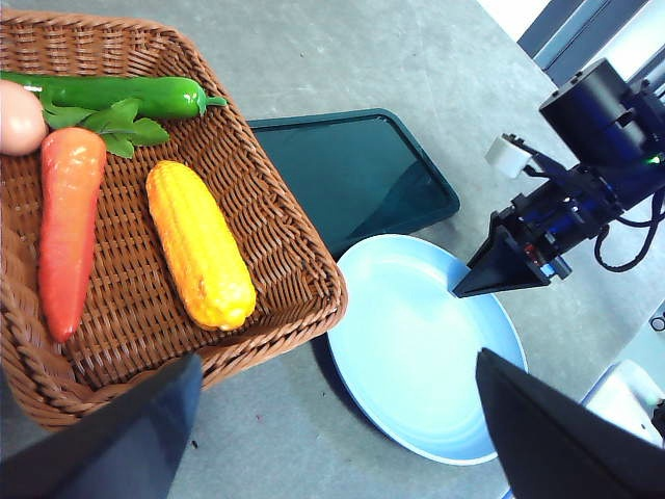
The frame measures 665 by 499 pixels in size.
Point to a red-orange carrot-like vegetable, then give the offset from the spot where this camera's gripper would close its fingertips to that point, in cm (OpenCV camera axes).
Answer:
[68,229], offset (-16.4, -4.2, 16.0)

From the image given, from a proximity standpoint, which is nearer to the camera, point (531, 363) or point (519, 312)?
point (531, 363)

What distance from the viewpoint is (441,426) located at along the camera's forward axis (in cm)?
37.6

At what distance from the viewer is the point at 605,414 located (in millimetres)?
476

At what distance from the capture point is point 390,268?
0.447 m

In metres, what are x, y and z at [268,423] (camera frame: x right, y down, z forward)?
(-0.048, 0.116, 0.318)

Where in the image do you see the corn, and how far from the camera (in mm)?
(200,243), 304 mm

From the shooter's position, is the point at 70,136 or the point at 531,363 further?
the point at 531,363

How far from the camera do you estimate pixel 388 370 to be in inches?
15.06

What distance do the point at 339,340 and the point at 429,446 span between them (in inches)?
4.06

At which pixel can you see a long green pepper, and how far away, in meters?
(105,94), 0.344 meters

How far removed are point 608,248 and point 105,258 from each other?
2.146ft

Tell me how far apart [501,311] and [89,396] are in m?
0.351

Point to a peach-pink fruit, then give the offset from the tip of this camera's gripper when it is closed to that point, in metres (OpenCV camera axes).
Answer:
(16, 113), offset (-0.207, -0.116, 0.177)

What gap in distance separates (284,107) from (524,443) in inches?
18.46

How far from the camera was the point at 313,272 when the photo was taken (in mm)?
334

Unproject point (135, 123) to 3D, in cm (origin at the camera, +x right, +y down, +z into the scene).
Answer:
(-15.1, -9.4, 35.0)

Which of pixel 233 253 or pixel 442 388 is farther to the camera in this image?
pixel 442 388

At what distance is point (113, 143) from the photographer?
13.88 inches

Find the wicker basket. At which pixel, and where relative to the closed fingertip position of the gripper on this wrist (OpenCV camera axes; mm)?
(301, 311), offset (-27, 12, 196)

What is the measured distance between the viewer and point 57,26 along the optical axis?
34.6cm

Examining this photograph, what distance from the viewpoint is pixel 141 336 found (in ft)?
0.972
